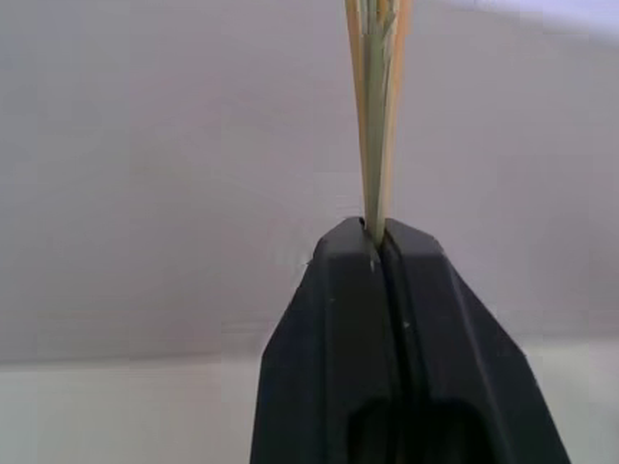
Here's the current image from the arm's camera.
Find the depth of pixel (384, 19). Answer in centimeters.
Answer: 8.0 centimeters, roughly.
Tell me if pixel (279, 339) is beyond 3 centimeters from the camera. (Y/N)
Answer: Y
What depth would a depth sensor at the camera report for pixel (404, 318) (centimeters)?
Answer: 6.9 centimeters.
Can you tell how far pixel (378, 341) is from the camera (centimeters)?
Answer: Approximately 6.7 centimeters.
